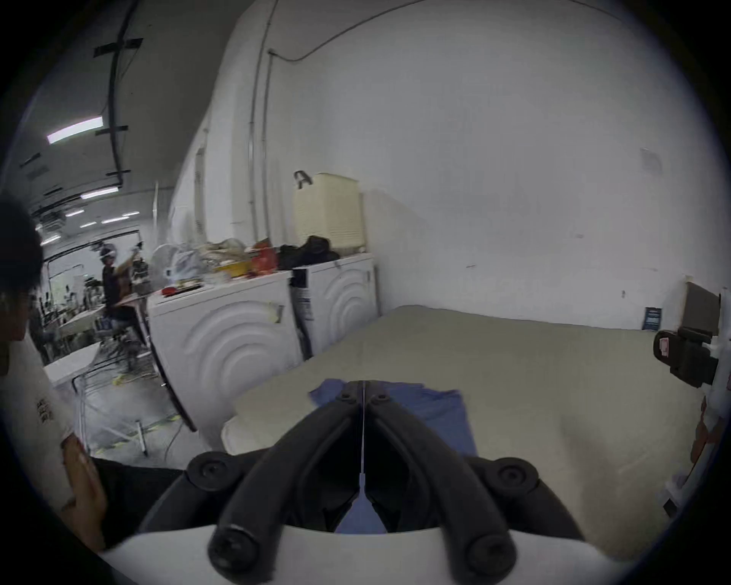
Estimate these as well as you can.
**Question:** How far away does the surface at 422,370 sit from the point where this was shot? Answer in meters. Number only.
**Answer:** 0.681

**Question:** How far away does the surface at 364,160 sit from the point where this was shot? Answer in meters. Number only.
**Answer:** 1.333

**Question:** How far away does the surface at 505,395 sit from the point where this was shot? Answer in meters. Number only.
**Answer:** 0.487

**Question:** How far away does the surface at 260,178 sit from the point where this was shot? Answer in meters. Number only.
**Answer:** 1.491

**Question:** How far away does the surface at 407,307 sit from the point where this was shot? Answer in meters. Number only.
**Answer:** 1.329

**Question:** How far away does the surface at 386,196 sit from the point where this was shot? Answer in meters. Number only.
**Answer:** 1.320

